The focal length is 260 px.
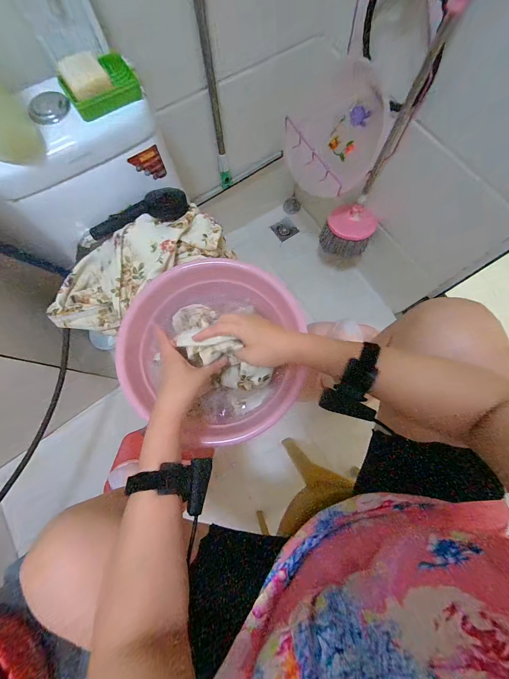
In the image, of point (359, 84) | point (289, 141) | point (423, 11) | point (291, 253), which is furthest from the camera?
point (291, 253)

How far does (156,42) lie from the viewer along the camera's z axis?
547 mm

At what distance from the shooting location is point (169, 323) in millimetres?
592

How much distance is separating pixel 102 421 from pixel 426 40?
1.41 metres

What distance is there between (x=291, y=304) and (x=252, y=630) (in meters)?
0.48

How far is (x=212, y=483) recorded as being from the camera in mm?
1061

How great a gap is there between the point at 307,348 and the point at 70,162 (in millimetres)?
533

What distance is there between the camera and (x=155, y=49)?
0.55m

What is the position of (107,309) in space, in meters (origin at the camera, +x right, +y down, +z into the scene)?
(-0.337, -0.069, 0.591)

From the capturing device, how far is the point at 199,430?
528mm

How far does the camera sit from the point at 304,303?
4.494ft

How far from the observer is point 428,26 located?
1.631ft

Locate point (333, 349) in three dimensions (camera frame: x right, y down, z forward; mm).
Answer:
(109, 14, 359)

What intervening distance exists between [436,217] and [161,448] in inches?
37.87

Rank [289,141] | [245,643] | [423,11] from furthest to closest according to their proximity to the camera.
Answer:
[289,141] → [423,11] → [245,643]

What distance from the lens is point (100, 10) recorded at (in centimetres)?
46.4

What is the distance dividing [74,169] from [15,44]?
18.6 centimetres

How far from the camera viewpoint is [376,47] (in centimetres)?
61.5

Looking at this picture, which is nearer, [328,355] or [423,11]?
[328,355]

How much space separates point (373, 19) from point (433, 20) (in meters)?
0.18

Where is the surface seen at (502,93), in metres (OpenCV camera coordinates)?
(0.452, -0.448, 0.472)

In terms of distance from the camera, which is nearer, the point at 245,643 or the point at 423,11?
the point at 245,643

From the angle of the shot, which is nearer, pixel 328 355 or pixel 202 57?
pixel 328 355
